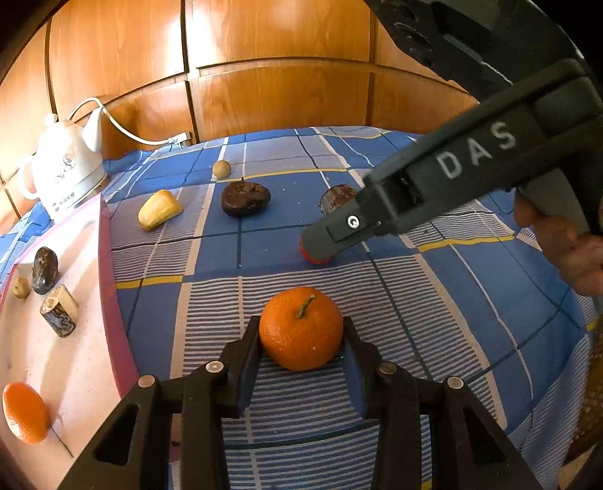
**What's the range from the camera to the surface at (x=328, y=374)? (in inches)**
~4.1 inches

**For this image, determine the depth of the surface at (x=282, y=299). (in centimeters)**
~9.9 centimeters

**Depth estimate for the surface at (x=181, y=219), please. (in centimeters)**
~20.2 centimeters

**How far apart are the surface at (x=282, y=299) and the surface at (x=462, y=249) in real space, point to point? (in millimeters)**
~170 millimeters

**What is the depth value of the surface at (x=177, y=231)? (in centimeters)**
~18.8 centimeters

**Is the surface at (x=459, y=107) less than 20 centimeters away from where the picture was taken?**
no

